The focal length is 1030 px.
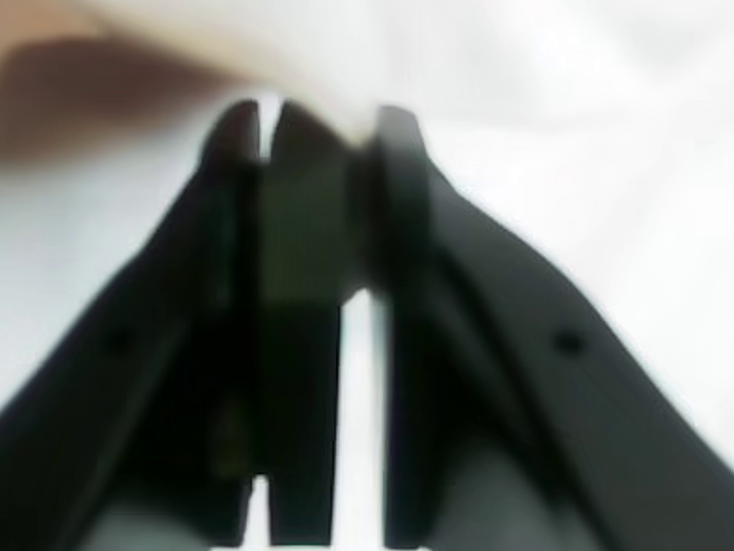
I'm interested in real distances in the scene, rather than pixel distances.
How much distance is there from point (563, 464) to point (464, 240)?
0.028 metres

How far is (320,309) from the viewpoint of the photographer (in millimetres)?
91

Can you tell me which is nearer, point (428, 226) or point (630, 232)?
point (428, 226)

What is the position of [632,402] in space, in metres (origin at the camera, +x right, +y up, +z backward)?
(0.019, -0.009, -0.075)

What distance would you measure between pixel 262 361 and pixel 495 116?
0.071m

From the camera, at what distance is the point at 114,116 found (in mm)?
128

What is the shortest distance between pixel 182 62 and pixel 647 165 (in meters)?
0.082

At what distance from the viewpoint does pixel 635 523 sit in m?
0.065

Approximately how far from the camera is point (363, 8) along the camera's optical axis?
0.132m

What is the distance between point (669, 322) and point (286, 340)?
0.125 m

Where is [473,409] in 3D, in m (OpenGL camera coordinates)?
(0.008, -0.011, -0.083)

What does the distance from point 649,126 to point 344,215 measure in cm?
8.4

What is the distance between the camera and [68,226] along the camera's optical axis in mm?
133

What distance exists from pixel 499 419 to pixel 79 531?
0.103 ft

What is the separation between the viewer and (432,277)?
3.53 inches

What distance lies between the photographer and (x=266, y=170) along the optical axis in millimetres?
104

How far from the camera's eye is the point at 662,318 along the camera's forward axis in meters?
0.197

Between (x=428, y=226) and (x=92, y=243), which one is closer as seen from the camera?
(x=428, y=226)

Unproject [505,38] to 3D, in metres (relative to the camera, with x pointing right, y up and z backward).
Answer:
(0.019, 0.033, -0.144)

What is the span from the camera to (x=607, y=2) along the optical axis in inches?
5.91
